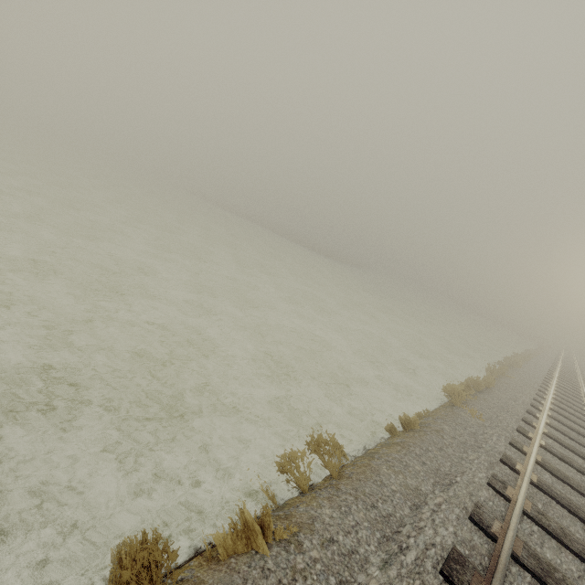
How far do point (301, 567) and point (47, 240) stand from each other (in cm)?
1340

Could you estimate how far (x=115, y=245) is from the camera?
13.7 metres

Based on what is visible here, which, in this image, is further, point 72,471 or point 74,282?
point 74,282

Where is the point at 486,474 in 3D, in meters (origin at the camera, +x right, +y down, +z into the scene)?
(3.89, 3.66, 5.86)

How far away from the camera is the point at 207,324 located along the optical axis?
389 inches

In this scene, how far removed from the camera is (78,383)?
5.63 metres

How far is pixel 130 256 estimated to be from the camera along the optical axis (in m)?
13.1

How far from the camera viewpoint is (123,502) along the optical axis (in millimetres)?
4070

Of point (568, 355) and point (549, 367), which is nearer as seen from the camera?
point (549, 367)

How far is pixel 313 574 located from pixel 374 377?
324 inches

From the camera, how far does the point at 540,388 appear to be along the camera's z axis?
15062 mm

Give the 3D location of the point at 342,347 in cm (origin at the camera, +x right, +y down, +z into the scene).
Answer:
(212, 235, 1245)

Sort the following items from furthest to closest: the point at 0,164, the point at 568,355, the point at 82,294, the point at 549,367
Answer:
the point at 568,355 → the point at 549,367 → the point at 0,164 → the point at 82,294

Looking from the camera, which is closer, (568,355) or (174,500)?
(174,500)

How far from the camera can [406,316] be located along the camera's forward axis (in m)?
25.2

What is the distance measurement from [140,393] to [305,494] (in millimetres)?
3800

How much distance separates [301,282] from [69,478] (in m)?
18.1

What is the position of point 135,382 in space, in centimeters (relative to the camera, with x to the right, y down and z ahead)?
(-335, 192, 625)

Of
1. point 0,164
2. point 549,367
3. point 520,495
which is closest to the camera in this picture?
point 520,495

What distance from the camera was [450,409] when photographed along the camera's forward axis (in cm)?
898
